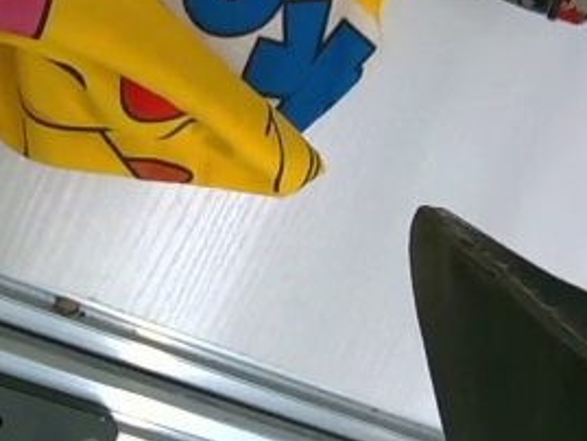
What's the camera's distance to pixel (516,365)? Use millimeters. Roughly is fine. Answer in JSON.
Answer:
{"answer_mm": 105}
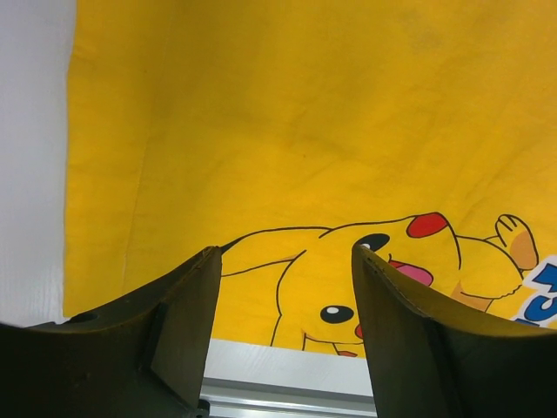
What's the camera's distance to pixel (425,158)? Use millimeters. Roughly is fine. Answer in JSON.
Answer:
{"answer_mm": 228}
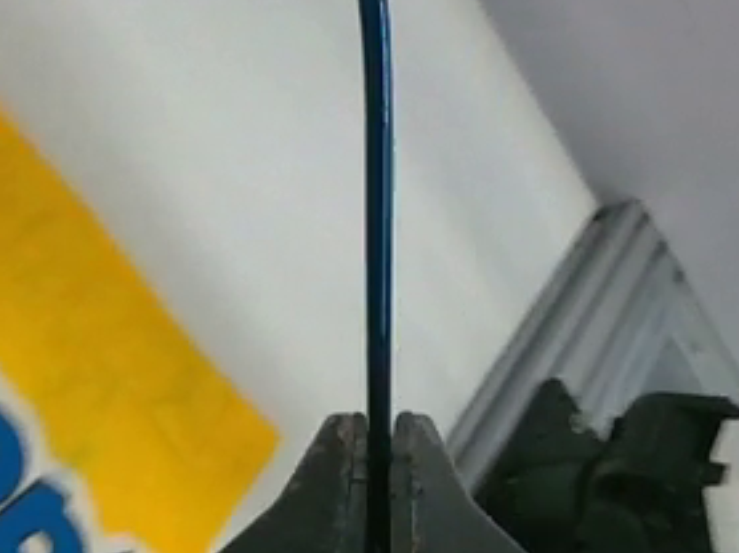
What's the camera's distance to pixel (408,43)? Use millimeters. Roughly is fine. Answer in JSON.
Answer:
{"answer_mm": 687}
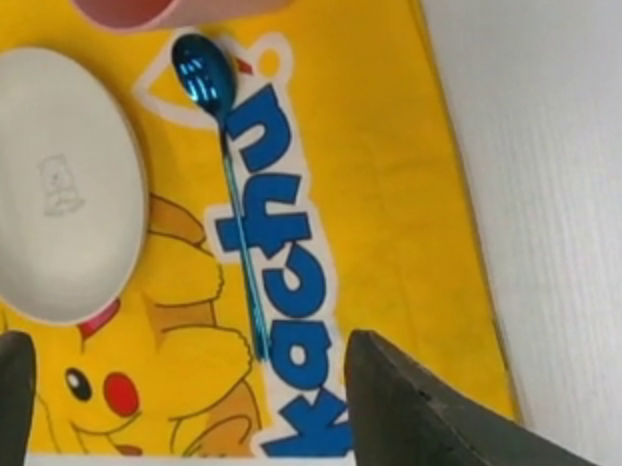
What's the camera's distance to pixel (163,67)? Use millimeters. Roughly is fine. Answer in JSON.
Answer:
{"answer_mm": 496}
